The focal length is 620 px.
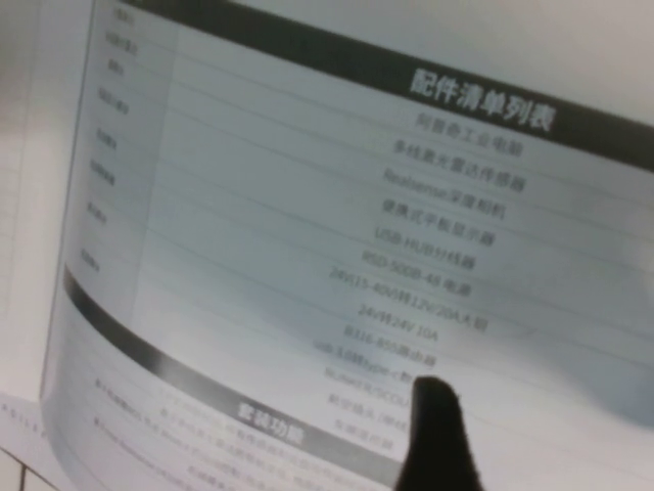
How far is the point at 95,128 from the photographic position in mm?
144

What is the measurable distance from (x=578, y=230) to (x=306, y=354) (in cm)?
5.6

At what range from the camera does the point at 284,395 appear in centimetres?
12.9

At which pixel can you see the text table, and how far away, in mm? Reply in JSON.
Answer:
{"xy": [429, 205], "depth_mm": 109}

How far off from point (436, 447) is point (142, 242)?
0.264 feet

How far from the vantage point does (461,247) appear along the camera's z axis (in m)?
0.11

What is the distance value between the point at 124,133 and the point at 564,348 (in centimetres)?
9.9

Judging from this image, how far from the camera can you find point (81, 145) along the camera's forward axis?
0.15 meters

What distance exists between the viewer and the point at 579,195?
0.10 m

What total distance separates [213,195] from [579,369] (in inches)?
3.00

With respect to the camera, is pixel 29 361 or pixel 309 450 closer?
pixel 309 450

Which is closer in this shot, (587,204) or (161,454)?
(587,204)

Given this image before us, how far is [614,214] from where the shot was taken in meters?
0.10

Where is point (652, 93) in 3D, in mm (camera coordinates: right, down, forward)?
(49, -25, 94)

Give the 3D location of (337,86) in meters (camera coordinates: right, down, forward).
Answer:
(0.002, -0.031, 0.110)

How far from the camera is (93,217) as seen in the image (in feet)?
0.48

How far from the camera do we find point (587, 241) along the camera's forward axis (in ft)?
0.34
